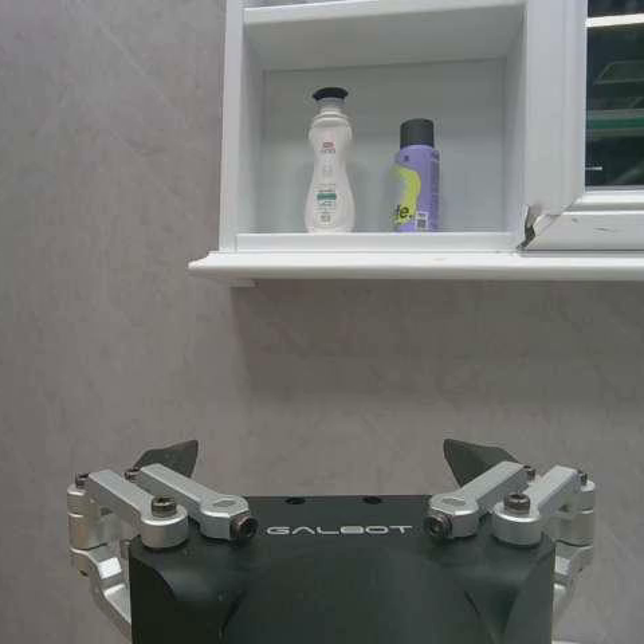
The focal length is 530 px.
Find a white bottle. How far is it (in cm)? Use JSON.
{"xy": [329, 208], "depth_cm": 50.5}
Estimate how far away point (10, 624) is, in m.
0.64
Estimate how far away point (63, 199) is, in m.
0.64
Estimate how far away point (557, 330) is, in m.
0.54
